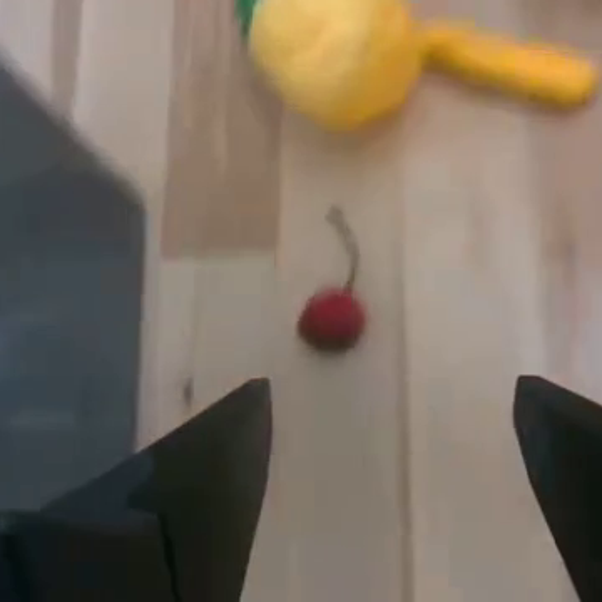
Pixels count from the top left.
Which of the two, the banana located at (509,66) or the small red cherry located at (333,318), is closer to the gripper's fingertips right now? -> The small red cherry.
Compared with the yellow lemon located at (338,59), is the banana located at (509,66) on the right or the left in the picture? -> Right.
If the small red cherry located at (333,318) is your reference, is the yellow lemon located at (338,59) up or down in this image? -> Up.
